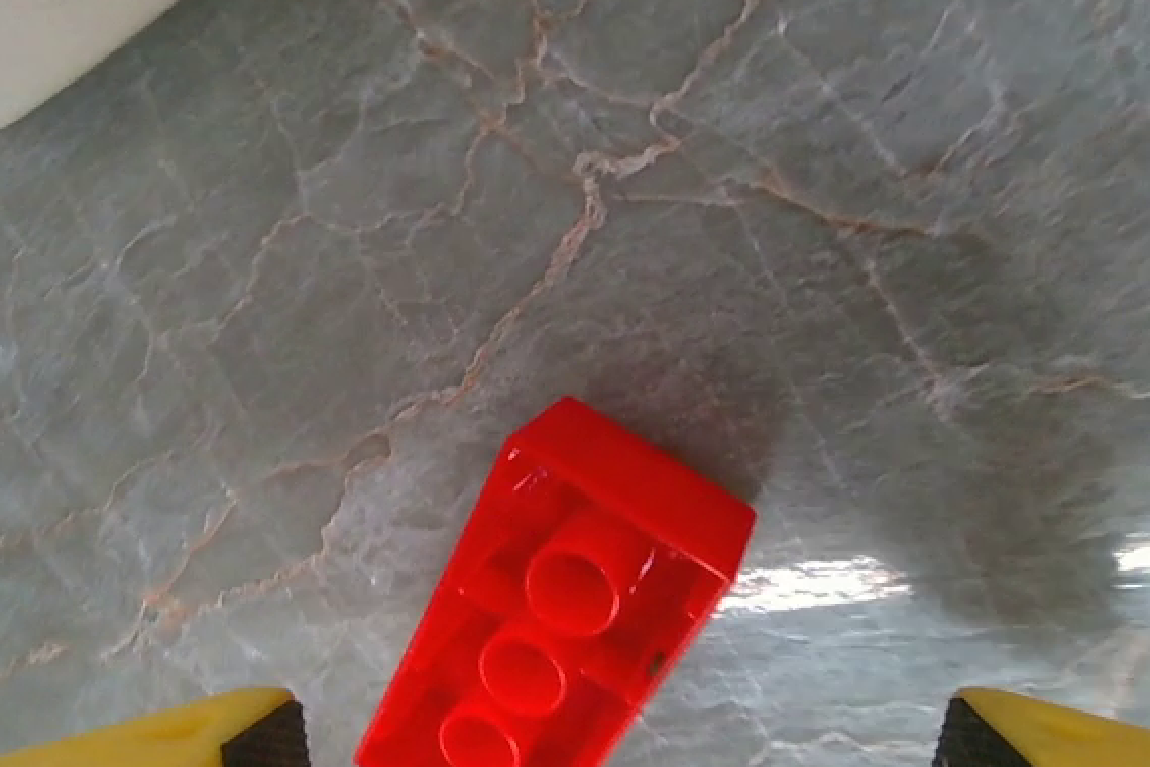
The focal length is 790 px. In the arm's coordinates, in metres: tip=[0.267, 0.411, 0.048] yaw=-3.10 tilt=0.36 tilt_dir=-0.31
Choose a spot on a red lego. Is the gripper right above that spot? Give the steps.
Red lego: at (559, 636)
Spot straight below the gripper: (641, 684)
Offset right in the picture ~ -0.011 m
Offset up in the picture ~ 0.003 m
Picture right, in the arm's axes = (cos(yaw), sin(yaw)) = (cos(-3.10), sin(-3.10)) = (-0.999, -0.042)
Picture up, in the arm's axes = (-sin(yaw), cos(yaw)) = (0.042, -0.999)
Move = offset right * picture right + offset up * picture up = -0.011 * (-0.999, -0.042) + 0.003 * (0.042, -0.999) = (0.011, -0.003) m
New position = tip + move = (0.267, 0.411) + (0.011, -0.003) = (0.278, 0.408) m
Length of the move = sqrt(0.011**2 + (-0.003)**2) = 0.011 m
Lined up (within 0.02 m)? 0.011 < 0.02, so yes
